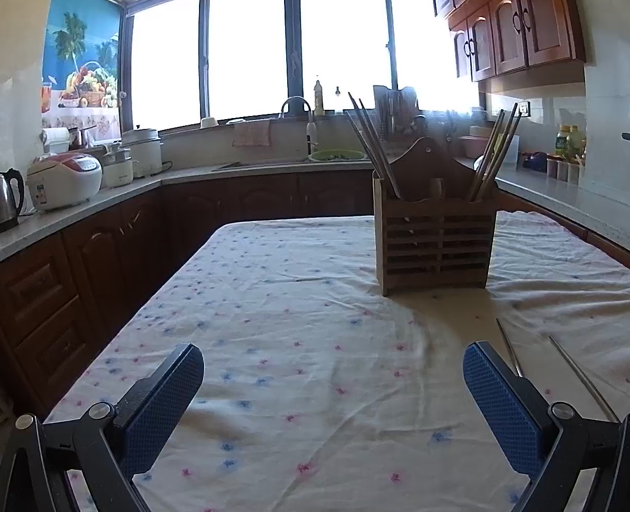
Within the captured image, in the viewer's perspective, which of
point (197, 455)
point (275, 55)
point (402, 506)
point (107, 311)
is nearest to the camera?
point (402, 506)

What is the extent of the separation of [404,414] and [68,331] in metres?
1.068

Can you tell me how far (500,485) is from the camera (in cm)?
13.1

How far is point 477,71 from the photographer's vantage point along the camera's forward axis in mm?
1356

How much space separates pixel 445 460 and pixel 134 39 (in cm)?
284.0

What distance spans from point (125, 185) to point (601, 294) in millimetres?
1785

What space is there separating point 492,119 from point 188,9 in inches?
91.45

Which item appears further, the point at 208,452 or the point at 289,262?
the point at 289,262

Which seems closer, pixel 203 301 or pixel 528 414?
pixel 528 414

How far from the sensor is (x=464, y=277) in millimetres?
364

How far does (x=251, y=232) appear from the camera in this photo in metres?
0.641

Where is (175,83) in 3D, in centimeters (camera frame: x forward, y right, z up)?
(190.3, -102.8, 123.6)

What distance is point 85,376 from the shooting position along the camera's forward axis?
23.8 centimetres

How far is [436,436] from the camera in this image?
0.179 meters

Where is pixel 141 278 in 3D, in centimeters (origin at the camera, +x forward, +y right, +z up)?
(127.5, -77.7, -10.0)

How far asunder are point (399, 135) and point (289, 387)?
5.447 feet

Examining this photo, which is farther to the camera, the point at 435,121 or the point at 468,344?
the point at 435,121

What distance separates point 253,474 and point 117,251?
1222mm

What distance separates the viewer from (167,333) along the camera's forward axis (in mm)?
312

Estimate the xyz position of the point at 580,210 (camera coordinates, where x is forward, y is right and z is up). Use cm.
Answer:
(51.7, 58.6, 10.1)

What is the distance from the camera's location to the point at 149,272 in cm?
133.8

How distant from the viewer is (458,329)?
0.291 m

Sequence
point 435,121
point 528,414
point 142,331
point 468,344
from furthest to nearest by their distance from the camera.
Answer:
point 435,121, point 142,331, point 468,344, point 528,414
